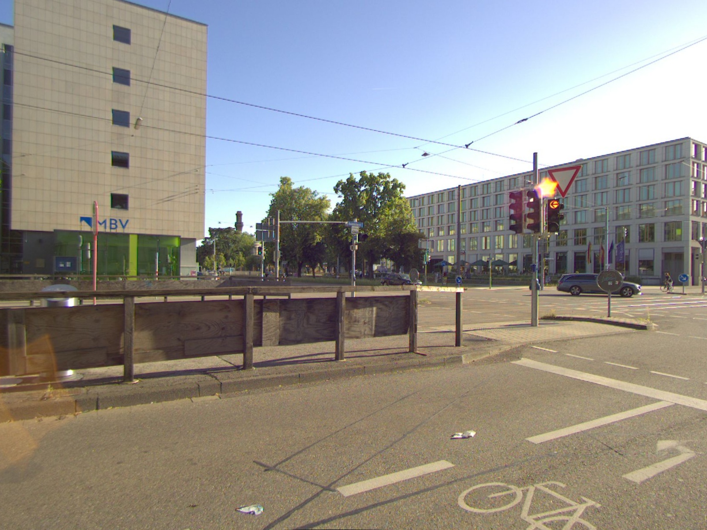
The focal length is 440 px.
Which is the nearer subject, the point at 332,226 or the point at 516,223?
the point at 516,223

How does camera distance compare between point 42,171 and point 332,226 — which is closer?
point 42,171

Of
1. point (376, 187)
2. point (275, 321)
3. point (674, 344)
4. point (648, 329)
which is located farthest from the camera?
point (376, 187)

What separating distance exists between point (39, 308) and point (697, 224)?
303 ft

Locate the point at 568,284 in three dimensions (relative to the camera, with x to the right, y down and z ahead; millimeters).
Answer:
(14700, 1264, 30486)

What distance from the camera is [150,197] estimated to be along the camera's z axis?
1431 inches

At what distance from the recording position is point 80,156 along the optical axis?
110 ft

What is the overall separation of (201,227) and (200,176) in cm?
439

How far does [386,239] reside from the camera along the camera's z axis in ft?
195

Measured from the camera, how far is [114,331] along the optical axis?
491 cm

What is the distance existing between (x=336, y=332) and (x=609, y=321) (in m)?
9.21

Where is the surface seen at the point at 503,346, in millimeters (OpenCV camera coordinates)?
(2835, 1473, 8320)

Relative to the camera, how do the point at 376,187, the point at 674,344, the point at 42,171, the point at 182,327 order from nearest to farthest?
the point at 182,327, the point at 674,344, the point at 42,171, the point at 376,187

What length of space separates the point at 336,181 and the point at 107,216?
39800 mm

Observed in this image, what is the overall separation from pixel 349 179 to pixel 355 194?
7485 mm

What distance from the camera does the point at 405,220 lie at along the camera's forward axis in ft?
192

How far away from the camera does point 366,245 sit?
207ft

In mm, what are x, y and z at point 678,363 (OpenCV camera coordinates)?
(5313, 1555, 7310)

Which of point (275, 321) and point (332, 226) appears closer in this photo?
point (275, 321)

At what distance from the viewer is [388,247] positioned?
6126 cm

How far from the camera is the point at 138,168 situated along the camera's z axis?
118ft

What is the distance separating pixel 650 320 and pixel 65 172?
37913 millimetres

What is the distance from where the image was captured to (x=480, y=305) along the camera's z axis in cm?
1740
